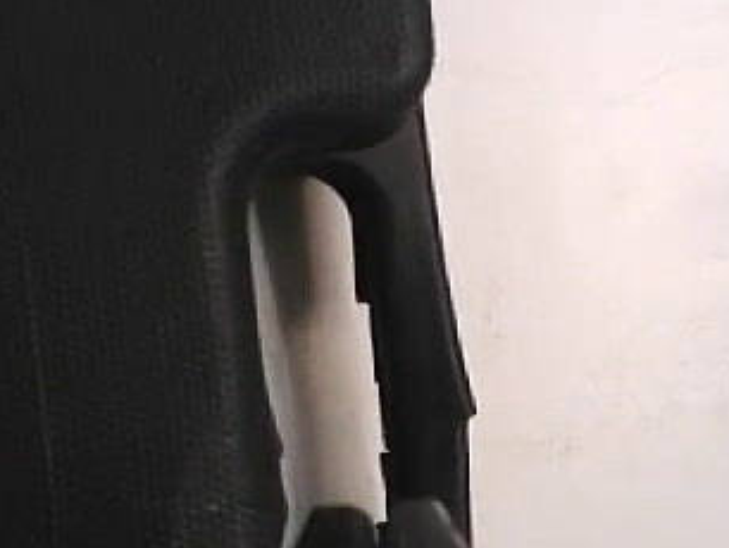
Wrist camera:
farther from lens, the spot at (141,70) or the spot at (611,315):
The spot at (611,315)
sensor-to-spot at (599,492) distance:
27.4 centimetres
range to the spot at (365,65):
20.7 centimetres
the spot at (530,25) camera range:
27.6 centimetres
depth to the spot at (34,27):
19.3 centimetres
